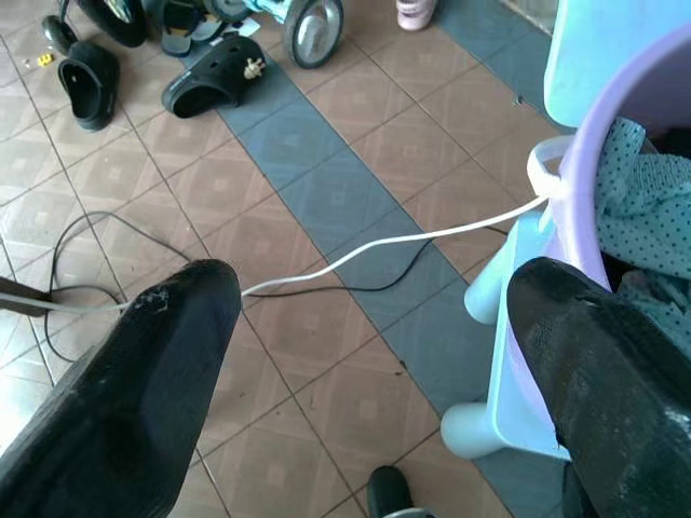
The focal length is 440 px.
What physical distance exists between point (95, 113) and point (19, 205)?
0.936ft

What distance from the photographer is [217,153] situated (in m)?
1.041

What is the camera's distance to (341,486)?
765mm

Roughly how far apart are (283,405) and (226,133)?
64.6cm

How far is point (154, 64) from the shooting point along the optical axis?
1.161 metres

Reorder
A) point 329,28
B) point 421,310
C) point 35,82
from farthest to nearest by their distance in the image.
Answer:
point 35,82 → point 329,28 → point 421,310

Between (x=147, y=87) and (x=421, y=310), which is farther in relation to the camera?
(x=147, y=87)

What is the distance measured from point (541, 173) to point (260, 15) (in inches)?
44.84

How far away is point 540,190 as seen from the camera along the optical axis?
0.267m

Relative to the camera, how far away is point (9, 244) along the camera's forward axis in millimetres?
1016

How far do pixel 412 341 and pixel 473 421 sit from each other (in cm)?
23.5

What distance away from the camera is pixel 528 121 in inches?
38.36

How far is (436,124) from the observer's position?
99.9cm

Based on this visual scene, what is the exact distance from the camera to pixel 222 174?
1.019 meters

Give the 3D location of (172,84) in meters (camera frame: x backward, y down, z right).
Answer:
(-1.022, -0.405, -0.414)

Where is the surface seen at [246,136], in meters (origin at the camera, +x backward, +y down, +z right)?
(-1.049, -0.290, -0.246)

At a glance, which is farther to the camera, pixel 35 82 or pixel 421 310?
pixel 35 82
